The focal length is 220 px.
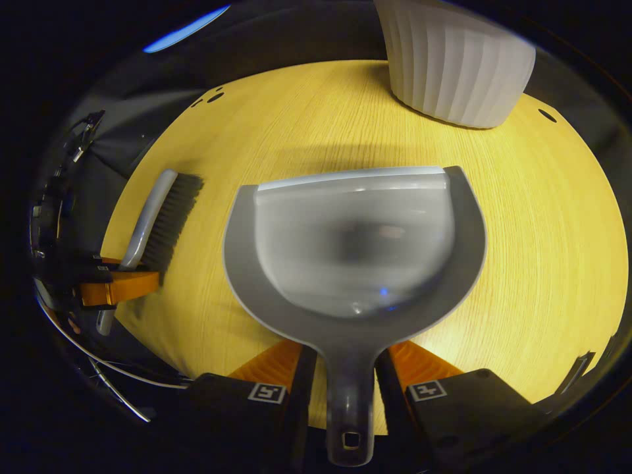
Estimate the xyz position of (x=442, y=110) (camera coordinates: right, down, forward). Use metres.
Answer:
(0.144, -0.174, 0.174)

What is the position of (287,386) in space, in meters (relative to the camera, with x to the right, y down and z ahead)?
(-0.016, 0.079, 0.075)

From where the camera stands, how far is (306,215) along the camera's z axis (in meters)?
0.19

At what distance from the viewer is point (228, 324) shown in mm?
176

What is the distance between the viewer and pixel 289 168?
21.6cm

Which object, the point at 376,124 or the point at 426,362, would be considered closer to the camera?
the point at 426,362

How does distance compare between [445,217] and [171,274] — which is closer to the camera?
[445,217]

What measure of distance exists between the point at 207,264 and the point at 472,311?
0.26 metres

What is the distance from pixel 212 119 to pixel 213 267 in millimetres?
338

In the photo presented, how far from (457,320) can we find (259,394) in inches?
5.96

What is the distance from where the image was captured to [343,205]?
0.592ft

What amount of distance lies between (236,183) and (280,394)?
232mm

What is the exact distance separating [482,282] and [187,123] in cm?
61.6

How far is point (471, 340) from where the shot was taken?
0.12 meters

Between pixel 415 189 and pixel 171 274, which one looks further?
pixel 171 274

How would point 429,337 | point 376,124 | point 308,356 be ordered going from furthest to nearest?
point 376,124, point 429,337, point 308,356

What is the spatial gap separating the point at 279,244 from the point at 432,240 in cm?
13.1

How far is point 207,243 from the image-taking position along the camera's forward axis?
0.694 ft

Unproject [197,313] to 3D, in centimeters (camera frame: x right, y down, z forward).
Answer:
(-13.0, 9.1, 18.9)

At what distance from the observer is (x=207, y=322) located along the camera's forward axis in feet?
0.60

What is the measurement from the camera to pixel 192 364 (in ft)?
0.57

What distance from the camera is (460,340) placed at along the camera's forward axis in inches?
4.75

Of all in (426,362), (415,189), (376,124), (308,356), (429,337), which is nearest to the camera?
(426,362)
